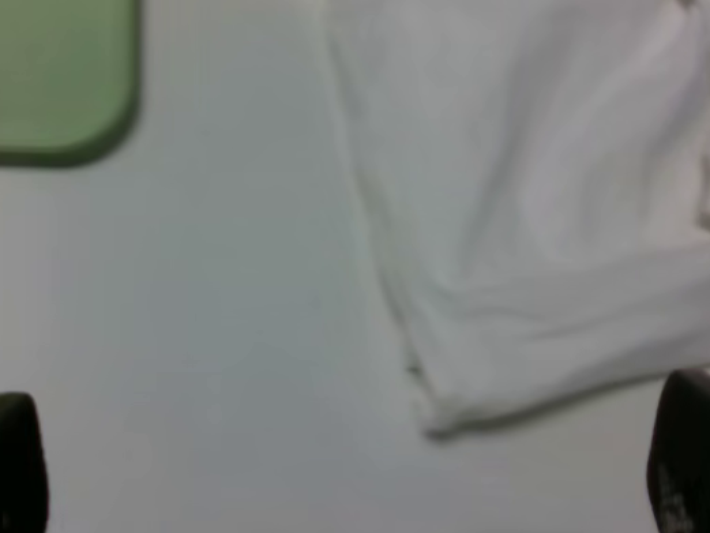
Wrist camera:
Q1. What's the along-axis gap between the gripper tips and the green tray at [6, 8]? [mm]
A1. 209 mm in the pointing direction.

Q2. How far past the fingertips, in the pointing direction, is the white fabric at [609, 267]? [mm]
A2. Around 218 mm forward.

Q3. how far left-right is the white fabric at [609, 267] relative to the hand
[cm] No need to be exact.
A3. I'd say 12 cm to the right.

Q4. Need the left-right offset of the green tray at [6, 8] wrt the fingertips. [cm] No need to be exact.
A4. That's 11 cm to the left.

